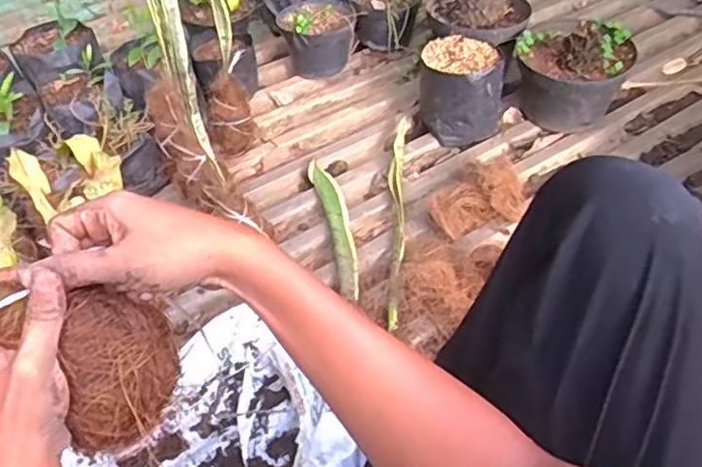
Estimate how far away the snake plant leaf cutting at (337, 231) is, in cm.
107.1
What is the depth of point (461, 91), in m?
1.151
